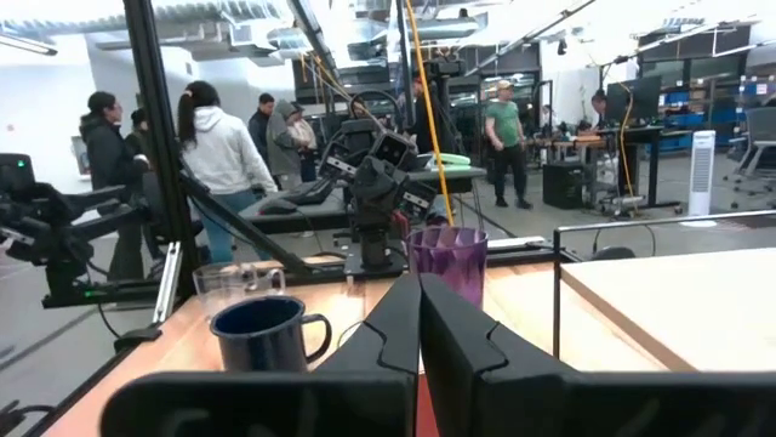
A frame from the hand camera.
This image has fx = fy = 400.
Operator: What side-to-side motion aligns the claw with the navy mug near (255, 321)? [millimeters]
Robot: Compared with the fingertips, the navy mug near (255, 321) sits off to the side by 171 millimeters to the left.
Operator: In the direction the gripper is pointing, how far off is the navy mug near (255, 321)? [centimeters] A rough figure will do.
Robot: Counting only the direction the gripper points, the navy mug near (255, 321) is ahead of the jaw tips by 31 centimeters.
